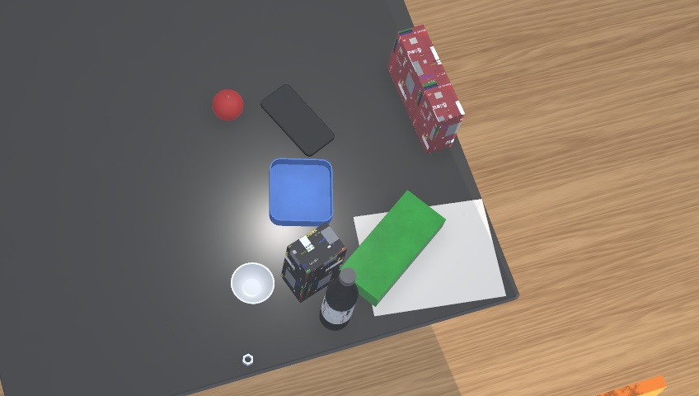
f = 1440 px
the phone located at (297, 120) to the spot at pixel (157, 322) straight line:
0.52m
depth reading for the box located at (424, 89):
2.85m
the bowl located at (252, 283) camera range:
2.80m
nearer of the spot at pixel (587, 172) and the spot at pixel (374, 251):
the spot at pixel (374, 251)
